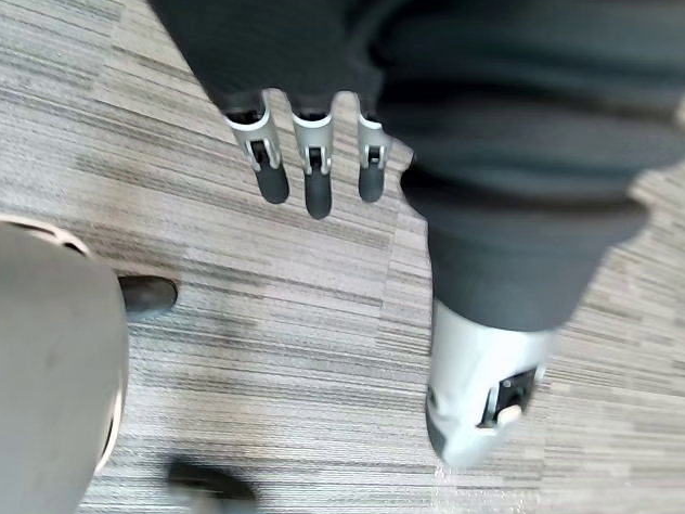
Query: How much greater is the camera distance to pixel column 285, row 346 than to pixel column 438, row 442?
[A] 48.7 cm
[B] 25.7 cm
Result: A
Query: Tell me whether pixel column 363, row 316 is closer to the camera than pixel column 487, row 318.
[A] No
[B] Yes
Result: A
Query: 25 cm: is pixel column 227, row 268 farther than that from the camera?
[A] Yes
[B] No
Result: A
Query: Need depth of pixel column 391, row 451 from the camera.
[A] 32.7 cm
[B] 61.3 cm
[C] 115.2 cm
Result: B
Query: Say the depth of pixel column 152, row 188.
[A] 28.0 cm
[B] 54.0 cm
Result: B
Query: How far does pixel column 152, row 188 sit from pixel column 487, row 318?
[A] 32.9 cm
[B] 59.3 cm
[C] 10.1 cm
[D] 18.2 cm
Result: B
